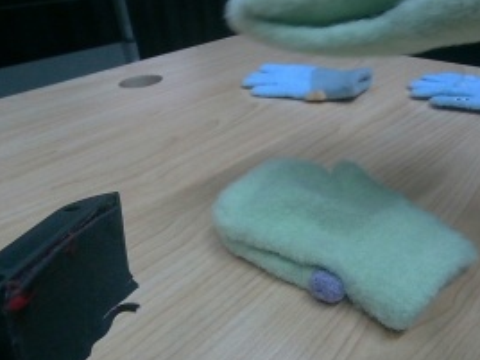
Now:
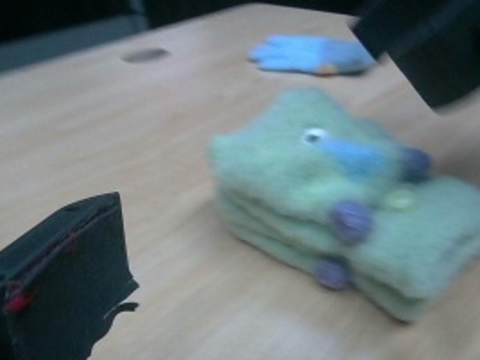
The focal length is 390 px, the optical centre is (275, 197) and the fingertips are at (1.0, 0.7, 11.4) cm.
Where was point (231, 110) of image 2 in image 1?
[226, 133]
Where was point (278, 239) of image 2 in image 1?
[275, 256]
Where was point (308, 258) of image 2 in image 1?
[305, 275]
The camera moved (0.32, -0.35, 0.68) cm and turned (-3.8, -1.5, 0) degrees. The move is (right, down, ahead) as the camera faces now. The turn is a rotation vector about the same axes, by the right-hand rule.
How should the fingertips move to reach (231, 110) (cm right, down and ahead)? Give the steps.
In image 1: (226, 133)
Lens distortion: small
With the camera's turn undone = (226, 133) rotated by (3.8, 1.5, 0) degrees = (236, 106)
Parallax in x = 236 - 231 = 5 px, too small to triangulate
Depth by eye ≈ 30.7 cm
Right of the camera = (x - centre x) * depth / focal length = (231 - 275) * 30.7 / 390 = -3.5 cm
Down from the camera = (y - centre y) * depth / focal length = (110 - 197) * 30.7 / 390 = -6.8 cm
Offset = (right, down, depth) - fingertips = (-3.5, -6.8, 30.7) - (1.0, 0.7, 11.4) = (-4.5, -7.5, 19.3) cm
Between the fingers? no
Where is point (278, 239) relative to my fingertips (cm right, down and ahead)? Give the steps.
In image 1: (275, 256)
Lens distortion: small
With the camera's turn undone = (275, 256) rotated by (3.8, 1.5, 0) degrees = (285, 230)
Parallax in y = 230 - 239 = -9 px, too small to triangulate
Depth by eye ≈ 17.1 cm
Right of the camera = (x - centre x) * depth / focal length = (278 - 275) * 17.1 / 390 = 0.1 cm
Down from the camera = (y - centre y) * depth / focal length = (239 - 197) * 17.1 / 390 = 1.8 cm
Offset = (right, down, depth) - fingertips = (0.1, 1.8, 17.1) - (1.0, 0.7, 11.4) = (-0.9, 1.1, 5.7) cm
Between the fingers? no
